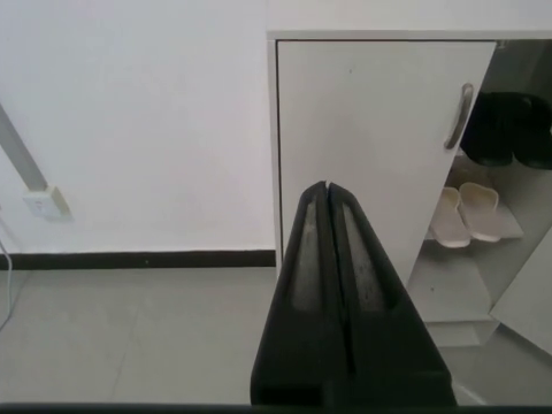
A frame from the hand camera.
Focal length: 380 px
Prompt: Two claims: the handle is to the left of the wall outlet, or the handle is to the right of the wall outlet, from the camera's view. Which direction appears in the false claim: left or right?
Response: left

Prompt: If the two were slid sideways, each keeping its distance from the camera, until they overlapped in the picture, which of the handle or the wall outlet would be on top?
Response: the handle

Prompt: If a robot correctly reported which side of the handle the wall outlet is on, what did it report, left or right?
Response: left

Prompt: If a fog effect that thickens with distance were added to this image, which of the handle or the wall outlet would look more washed out?
Response: the wall outlet

